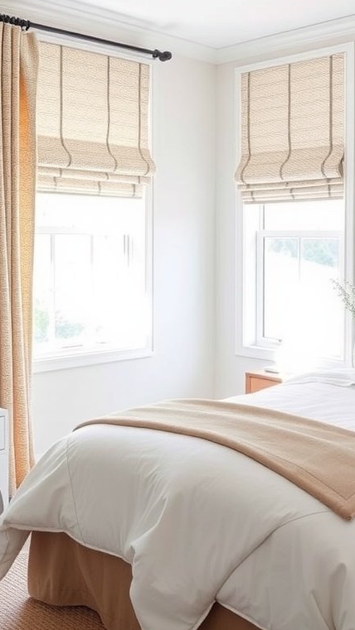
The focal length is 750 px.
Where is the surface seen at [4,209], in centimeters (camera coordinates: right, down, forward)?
(-88, -54, 381)

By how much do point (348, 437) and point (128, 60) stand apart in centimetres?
295

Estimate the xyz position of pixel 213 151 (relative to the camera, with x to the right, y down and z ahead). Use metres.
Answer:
(0.25, -1.14, 5.20)

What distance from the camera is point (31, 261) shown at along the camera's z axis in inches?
158

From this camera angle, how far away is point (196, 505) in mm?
2226

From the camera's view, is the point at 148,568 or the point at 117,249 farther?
the point at 117,249

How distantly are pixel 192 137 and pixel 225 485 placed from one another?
3.27 meters

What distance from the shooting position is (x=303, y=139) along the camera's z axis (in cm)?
464

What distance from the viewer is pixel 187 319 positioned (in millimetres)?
5128

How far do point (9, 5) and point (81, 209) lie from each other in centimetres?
121

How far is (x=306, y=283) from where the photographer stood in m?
4.83

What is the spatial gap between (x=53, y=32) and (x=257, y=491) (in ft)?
9.55

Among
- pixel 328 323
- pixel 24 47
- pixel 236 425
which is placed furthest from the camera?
pixel 328 323

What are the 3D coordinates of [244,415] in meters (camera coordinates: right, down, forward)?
(0.25, 0.38, 2.87)

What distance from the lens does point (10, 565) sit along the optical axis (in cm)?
275

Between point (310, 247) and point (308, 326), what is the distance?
505 millimetres

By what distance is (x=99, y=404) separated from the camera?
4.61 meters

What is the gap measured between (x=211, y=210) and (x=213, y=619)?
3395mm

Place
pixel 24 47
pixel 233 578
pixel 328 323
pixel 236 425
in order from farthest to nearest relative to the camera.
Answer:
pixel 328 323 > pixel 24 47 > pixel 236 425 > pixel 233 578

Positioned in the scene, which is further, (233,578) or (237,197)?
(237,197)

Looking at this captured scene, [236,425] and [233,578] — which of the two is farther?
[236,425]

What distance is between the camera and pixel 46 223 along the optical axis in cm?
436

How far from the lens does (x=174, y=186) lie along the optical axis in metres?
4.95
